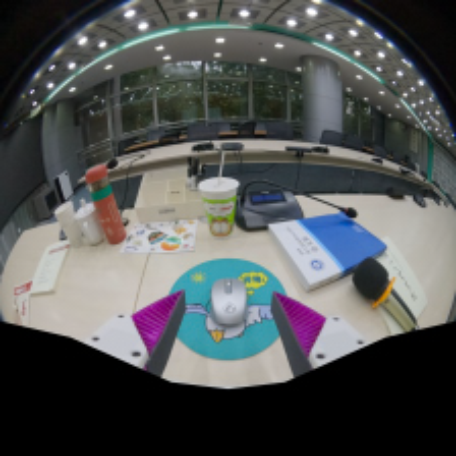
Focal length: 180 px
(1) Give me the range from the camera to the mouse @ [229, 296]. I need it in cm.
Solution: Approximately 27.0 centimetres.
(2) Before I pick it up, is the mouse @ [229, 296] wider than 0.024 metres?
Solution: yes
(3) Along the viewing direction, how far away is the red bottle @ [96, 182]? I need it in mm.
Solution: 342 millimetres, roughly.
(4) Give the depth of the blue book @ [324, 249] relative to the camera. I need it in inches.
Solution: About 14.1 inches from the camera.
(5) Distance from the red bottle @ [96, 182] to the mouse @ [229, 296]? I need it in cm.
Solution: roughly 40.3 centimetres
